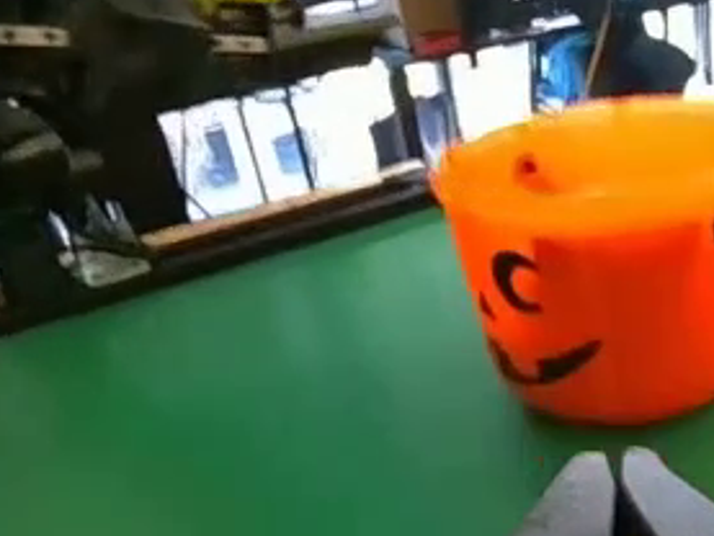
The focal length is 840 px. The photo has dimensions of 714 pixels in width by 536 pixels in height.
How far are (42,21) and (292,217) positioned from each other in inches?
12.75

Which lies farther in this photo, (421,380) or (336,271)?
(336,271)

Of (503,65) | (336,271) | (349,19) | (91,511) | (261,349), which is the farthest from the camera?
(503,65)

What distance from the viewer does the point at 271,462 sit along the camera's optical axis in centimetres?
46.1

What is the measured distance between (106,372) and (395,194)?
0.333 m

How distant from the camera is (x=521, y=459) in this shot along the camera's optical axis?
407 millimetres

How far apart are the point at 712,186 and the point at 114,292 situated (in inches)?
21.54

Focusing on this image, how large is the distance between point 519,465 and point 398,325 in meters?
0.200

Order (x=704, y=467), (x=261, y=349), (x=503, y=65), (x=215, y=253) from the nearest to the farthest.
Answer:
(x=704, y=467), (x=261, y=349), (x=215, y=253), (x=503, y=65)

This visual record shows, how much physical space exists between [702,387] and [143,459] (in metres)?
0.311

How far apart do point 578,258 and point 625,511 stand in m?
0.285

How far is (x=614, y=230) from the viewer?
1.123 feet

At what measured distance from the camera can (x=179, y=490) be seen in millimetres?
458

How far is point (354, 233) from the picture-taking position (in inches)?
31.58

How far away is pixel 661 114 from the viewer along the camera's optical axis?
0.468 meters

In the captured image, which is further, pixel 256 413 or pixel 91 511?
pixel 256 413

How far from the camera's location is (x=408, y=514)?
39.0 cm

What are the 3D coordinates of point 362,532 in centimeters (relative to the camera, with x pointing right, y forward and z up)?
(0.3, 38.6, -12.2)

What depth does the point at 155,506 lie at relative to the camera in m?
0.447

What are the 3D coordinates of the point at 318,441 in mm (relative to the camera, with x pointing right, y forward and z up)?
(-20, 470, -96)

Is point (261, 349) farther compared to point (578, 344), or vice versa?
point (261, 349)

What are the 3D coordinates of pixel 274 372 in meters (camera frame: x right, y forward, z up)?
(-0.051, 0.566, -0.069)

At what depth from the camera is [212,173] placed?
11.359ft
